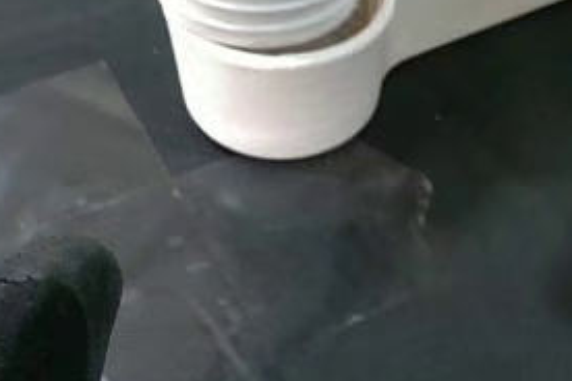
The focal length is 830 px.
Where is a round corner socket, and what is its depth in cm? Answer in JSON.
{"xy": [274, 106], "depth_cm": 18.2}
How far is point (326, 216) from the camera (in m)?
0.188
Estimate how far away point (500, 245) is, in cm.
18.7
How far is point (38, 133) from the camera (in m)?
0.200
